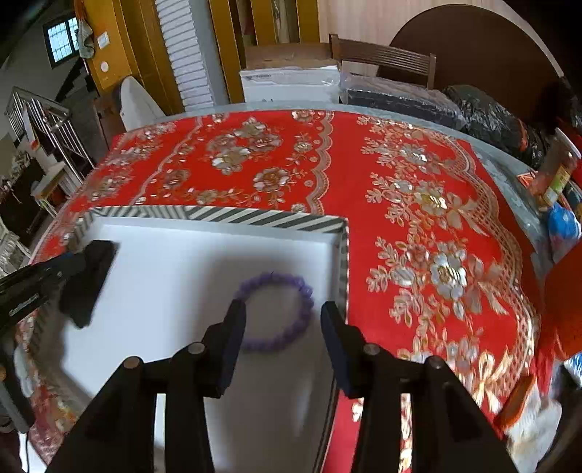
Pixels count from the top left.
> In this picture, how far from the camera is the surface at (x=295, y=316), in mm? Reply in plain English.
The surface at (x=295, y=316) has a depth from the camera of 164 mm.
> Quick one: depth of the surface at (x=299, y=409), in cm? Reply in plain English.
In this image, the depth of the surface at (x=299, y=409) is roughly 12.5 cm.
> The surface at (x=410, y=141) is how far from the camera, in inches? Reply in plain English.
From where the picture was taken, the surface at (x=410, y=141) is about 11.8 in away.
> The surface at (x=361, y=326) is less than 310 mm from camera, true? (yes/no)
yes
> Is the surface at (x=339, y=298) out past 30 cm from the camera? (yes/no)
no
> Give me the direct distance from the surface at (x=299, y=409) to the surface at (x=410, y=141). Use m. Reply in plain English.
Measured point to point, the surface at (x=299, y=409) and the surface at (x=410, y=141) are 0.401 m apart.
